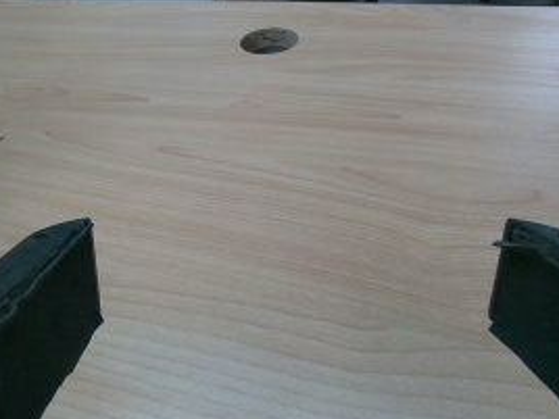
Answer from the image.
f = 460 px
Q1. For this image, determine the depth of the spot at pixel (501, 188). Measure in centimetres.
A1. 23.9

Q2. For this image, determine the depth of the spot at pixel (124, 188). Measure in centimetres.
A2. 25.7

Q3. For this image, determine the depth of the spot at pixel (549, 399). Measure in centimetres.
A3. 16.3

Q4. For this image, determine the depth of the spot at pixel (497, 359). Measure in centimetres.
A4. 17.4

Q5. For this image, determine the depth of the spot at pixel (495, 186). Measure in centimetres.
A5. 24.0

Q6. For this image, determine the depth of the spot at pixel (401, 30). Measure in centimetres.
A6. 37.7

